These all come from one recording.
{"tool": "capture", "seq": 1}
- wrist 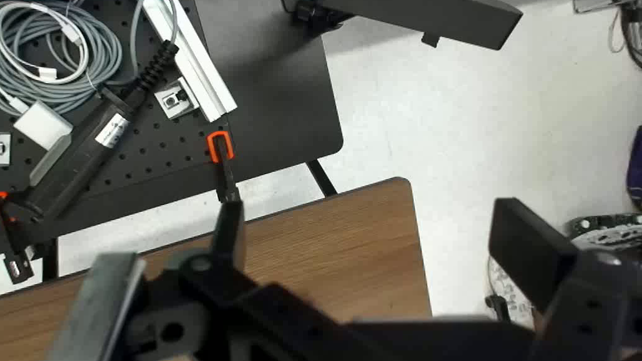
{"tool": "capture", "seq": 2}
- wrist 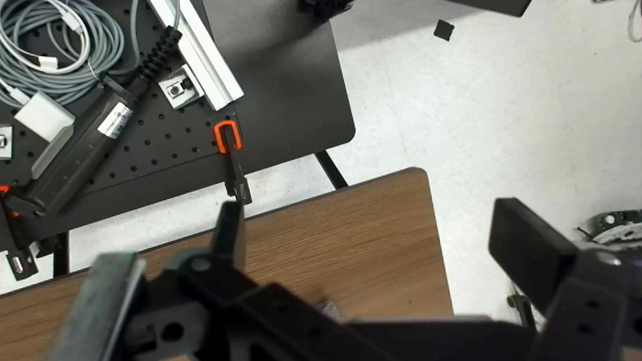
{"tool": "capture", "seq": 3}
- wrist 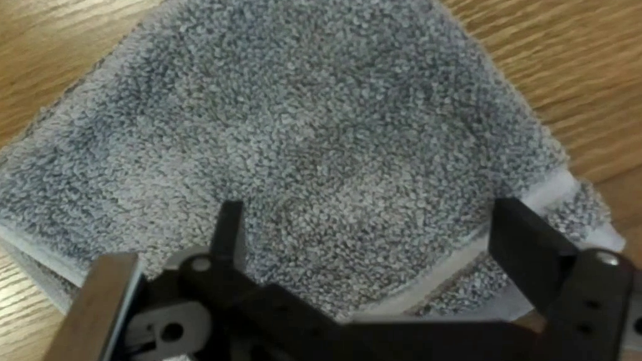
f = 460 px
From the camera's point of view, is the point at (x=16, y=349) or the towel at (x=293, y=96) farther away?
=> The point at (x=16, y=349) is further away.
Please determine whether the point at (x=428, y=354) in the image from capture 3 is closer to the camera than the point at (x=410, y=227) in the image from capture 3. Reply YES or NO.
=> YES
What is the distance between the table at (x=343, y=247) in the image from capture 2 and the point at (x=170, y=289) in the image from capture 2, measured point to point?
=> My estimate is 56.3 centimetres.
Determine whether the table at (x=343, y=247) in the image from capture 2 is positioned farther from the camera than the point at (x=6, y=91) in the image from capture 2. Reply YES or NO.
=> YES
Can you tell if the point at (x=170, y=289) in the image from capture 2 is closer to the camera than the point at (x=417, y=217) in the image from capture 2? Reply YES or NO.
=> YES
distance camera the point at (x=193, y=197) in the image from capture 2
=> 122.4 centimetres.
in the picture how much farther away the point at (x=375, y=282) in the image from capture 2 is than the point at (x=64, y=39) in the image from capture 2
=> About 19.3 centimetres further away.
